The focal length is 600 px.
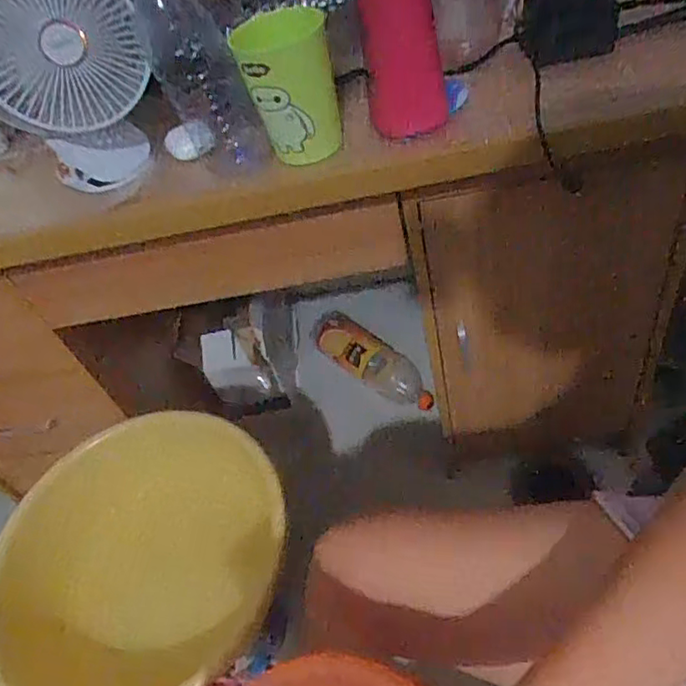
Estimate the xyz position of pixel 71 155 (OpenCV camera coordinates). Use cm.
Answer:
(-27.6, -19.1, 60.2)

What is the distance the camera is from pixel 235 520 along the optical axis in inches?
36.38

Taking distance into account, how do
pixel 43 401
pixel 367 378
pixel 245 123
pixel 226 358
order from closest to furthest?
pixel 245 123
pixel 43 401
pixel 226 358
pixel 367 378

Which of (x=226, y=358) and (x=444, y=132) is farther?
(x=226, y=358)

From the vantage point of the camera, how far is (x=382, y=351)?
1278 mm

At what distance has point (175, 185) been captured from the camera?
0.627 metres

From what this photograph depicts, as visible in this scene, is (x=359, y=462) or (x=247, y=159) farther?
(x=359, y=462)

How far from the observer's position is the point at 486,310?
0.811 m

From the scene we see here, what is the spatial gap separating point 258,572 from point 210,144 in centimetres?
66.3

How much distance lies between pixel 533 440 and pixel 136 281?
27.48 inches

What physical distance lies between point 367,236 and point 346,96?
0.160 m

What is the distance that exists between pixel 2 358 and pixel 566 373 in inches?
32.29

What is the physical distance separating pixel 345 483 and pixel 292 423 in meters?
0.167

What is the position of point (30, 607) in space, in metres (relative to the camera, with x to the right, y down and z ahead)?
(-0.400, 0.338, 0.791)

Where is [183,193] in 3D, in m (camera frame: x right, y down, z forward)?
(-0.170, -0.159, 0.631)

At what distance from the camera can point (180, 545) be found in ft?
2.938

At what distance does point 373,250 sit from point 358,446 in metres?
0.637

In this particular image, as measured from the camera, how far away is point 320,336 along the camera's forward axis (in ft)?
4.204

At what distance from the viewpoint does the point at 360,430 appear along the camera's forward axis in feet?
4.112

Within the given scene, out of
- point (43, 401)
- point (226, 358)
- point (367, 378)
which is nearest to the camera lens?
point (43, 401)

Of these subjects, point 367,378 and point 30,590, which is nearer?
point 30,590

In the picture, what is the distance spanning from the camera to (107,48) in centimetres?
52.6

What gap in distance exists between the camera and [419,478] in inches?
49.54
